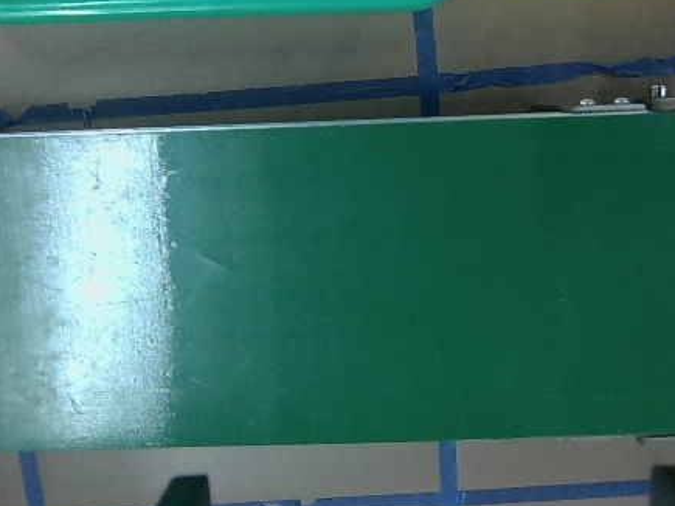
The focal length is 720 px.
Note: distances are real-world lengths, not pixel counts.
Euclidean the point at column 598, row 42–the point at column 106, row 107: 26cm.
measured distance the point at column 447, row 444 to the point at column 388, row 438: 9cm.
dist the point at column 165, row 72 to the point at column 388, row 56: 12cm.
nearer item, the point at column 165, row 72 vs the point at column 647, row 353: The point at column 647, row 353.
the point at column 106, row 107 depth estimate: 38cm.
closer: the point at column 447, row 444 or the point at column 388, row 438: The point at column 388, row 438.
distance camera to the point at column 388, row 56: 37cm.
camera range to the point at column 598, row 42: 36cm.
